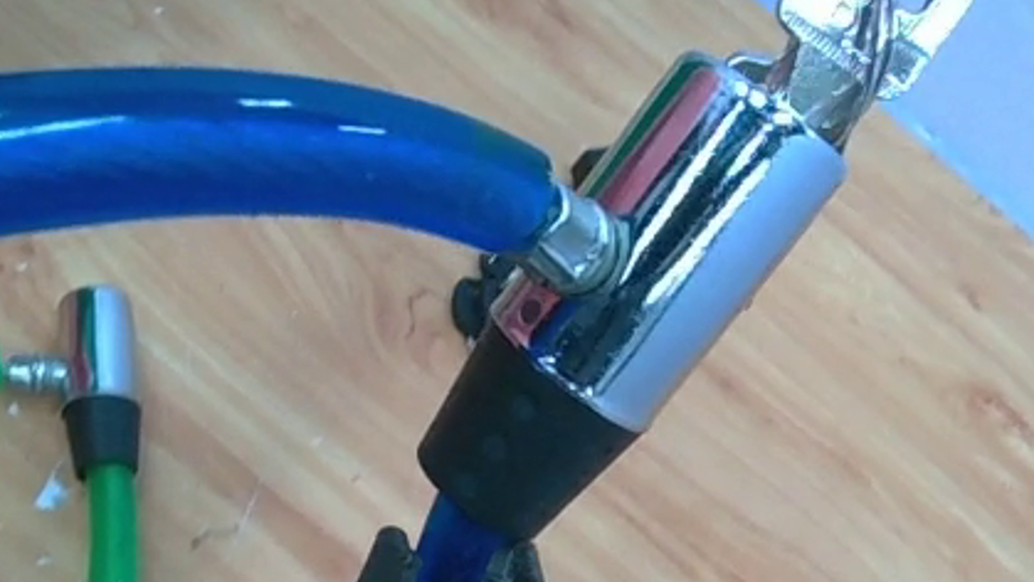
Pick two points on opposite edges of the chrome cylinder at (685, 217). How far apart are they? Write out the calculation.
Physical span: about 3.6 cm
Edges: (560, 380), (778, 97)
Span in the image = sqrt((778 - 560)^2 + (380 - 97)^2) = 357 px
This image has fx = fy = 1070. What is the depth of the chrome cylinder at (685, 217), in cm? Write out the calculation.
Depth = focal length * physical span / span in the image = 1070 * 3.6 / 357 = 10.8 cm
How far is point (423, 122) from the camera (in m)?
0.093
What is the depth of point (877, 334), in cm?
49.3
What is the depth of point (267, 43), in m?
0.420
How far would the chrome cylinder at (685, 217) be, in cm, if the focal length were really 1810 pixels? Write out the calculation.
Depth = focal length * physical span / span in the image = 1810 * 3.6 / 357 = 18.3 cm
